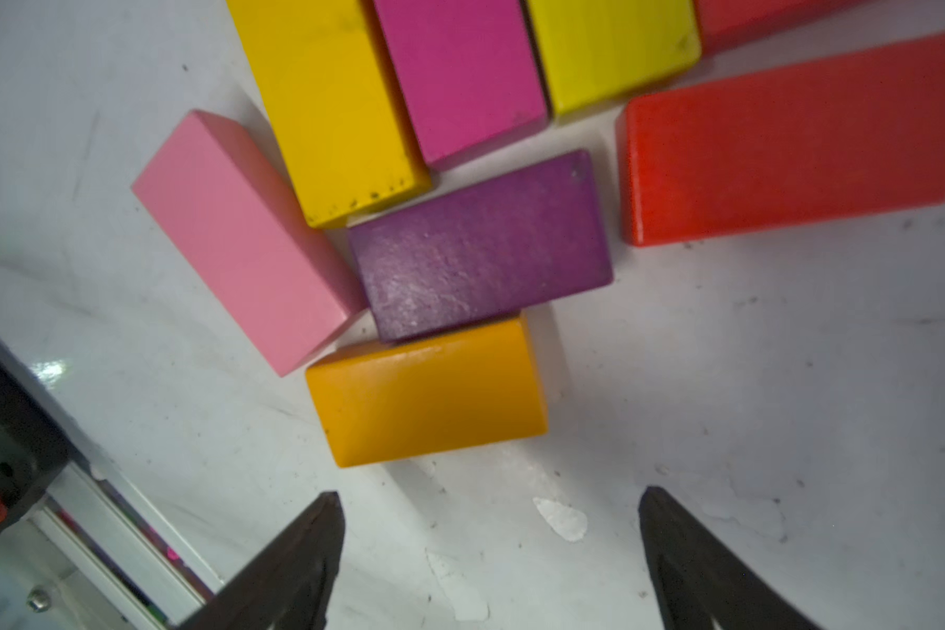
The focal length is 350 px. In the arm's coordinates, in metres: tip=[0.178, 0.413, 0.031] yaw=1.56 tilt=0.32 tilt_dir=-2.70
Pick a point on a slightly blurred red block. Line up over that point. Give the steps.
Slightly blurred red block: pixel (792, 136)
Where the gripper would land: (496, 473)
Offset right in the picture ~ 0.059 m
Offset up in the picture ~ 0.086 m
Picture right, in the arm's axes = (cos(yaw), sin(yaw)) = (cos(1.56), sin(1.56)) = (0.011, 1.000)
Picture up, in the arm's axes = (-sin(yaw), cos(yaw)) = (-1.000, 0.011)
Move = offset right * picture right + offset up * picture up = 0.059 * (0.011, 1.000) + 0.086 * (-1.000, 0.011) = (-0.085, 0.060) m
Goal = tip + move = (0.178, 0.413) + (-0.085, 0.060) = (0.093, 0.473) m
Distance to move = sqrt((-0.085)**2 + 0.060**2) = 0.104 m
Lined up before the move (within 0.02 m)? 0.104 >= 0.02, so no
